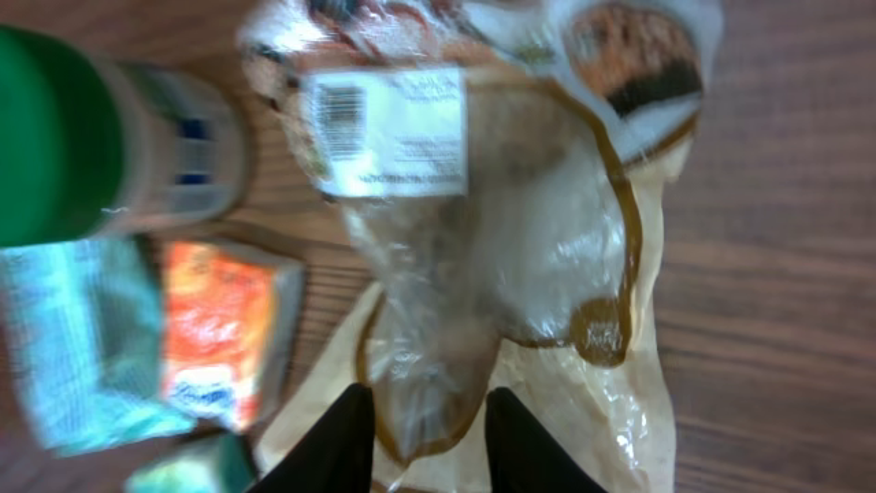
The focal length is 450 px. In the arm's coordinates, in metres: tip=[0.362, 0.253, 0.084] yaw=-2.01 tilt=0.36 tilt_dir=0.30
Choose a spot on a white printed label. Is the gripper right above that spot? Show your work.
White printed label: at (385, 117)
Spot straight below the gripper: (480, 313)
Offset right in the picture ≈ -0.027 m
Offset up in the picture ≈ 0.066 m
Picture right, in the arm's axes = (cos(yaw), sin(yaw)) = (cos(-2.01), sin(-2.01)) = (-0.425, -0.905)
Picture up, in the arm's axes = (-sin(yaw), cos(yaw)) = (0.905, -0.425)
Move = offset right × picture right + offset up × picture up = -0.027 × (-0.425, -0.905) + 0.066 × (0.905, -0.425) = (0.071, -0.004) m
Target = tip + move = (0.362, 0.253) + (0.071, -0.004) = (0.433, 0.249) m
Distance to move = √(0.071² + (-0.004)²) = 0.071 m
Lined up (within 0.02 m)? 0.071 ≥ 0.02, so no
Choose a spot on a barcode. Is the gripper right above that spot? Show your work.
Barcode: at (338, 100)
Spot straight below the gripper: (480, 313)
Offset right in the picture ≈ -0.041 m
Offset up in the picture ≈ 0.070 m
Picture right, in the arm's axes = (cos(yaw), sin(yaw)) = (cos(-2.01), sin(-2.01)) = (-0.425, -0.905)
Picture up, in the arm's axes = (-sin(yaw), cos(yaw)) = (0.905, -0.425)
Move = offset right × picture right + offset up × picture up = -0.041 × (-0.425, -0.905) + 0.070 × (0.905, -0.425) = (0.081, 0.007) m
Target = tip + move = (0.362, 0.253) + (0.081, 0.007) = (0.443, 0.260) m
Distance to move = √(0.081² + 0.007²) = 0.081 m
Lined up (within 0.02 m)? 0.081 ≥ 0.02, so no
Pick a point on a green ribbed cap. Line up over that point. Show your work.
Green ribbed cap: at (62, 141)
Spot straight below the gripper: (480, 313)
Offset right in the picture ≈ -0.109 m
Offset up in the picture ≈ 0.057 m
Picture right, in the arm's axes = (cos(yaw), sin(yaw)) = (cos(-2.01), sin(-2.01)) = (-0.425, -0.905)
Picture up, in the arm's axes = (-sin(yaw), cos(yaw)) = (0.905, -0.425)
Move = offset right × picture right + offset up × picture up = -0.109 × (-0.425, -0.905) + 0.057 × (0.905, -0.425) = (0.098, 0.074) m
Target = tip + move = (0.362, 0.253) + (0.098, 0.074) = (0.460, 0.327) m
Distance to move = √(0.098² + 0.074²) = 0.123 m
Already lined up (within 0.02 m)? 0.123 ≥ 0.02, so no
